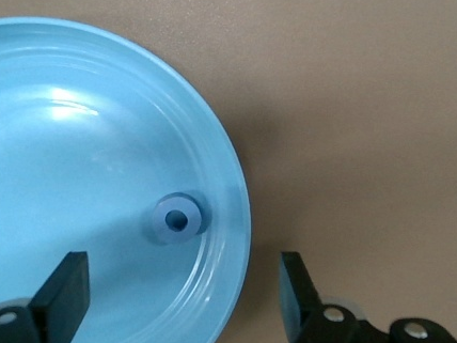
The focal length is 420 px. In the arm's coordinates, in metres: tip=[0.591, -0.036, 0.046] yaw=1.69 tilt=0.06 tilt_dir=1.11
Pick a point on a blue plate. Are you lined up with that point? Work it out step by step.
Blue plate: pixel (29, 140)
Going straight down, the gripper lands at: (184, 225)
Gap right in the image ~ -0.075 m
Gap up in the image ~ 0.044 m
Image right, in the arm's axes = (cos(yaw), sin(yaw)) = (cos(1.69), sin(1.69)) = (-0.119, 0.993)
Image up, in the arm's axes = (-sin(yaw), cos(yaw)) = (-0.993, -0.119)
Move = gap right * image right + gap up * image up = -0.075 * (-0.119, 0.993) + 0.044 * (-0.993, -0.119) = (-0.035, -0.080) m
Target = tip + move = (0.591, -0.036) + (-0.035, -0.080) = (0.556, -0.116) m
Distance to move = sqrt((-0.035)**2 + (-0.080)**2) = 0.087 m
Lined up (within 0.02 m)? 0.087 >= 0.02, so no
